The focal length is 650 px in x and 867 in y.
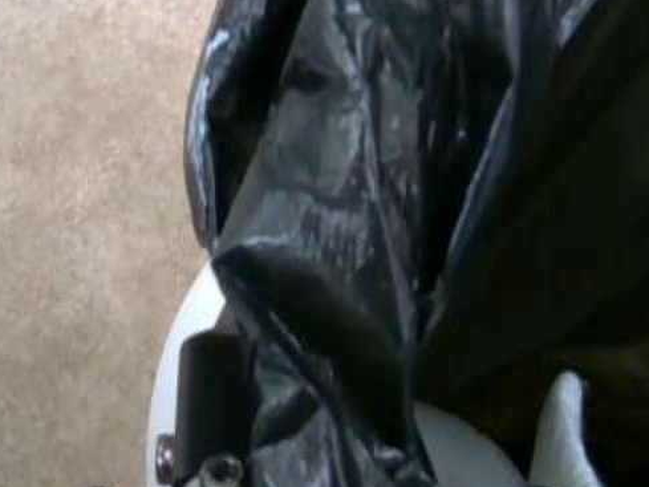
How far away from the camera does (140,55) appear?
63.8 cm

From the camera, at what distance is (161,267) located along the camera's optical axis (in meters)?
0.511

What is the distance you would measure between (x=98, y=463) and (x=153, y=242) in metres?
0.158

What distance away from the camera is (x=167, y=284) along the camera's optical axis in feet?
1.656

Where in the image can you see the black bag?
(374, 244)

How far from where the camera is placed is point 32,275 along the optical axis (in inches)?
18.64

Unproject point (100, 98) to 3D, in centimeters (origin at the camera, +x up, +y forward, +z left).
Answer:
(10.2, 59.0, 20.9)

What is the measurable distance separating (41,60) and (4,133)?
84mm

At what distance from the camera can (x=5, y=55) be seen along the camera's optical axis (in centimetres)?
58.8

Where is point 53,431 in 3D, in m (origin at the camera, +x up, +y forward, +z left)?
(-0.096, 0.415, 0.185)

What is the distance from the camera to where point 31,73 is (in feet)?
1.919

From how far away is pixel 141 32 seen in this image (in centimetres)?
65.5

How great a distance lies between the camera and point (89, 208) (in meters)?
0.521
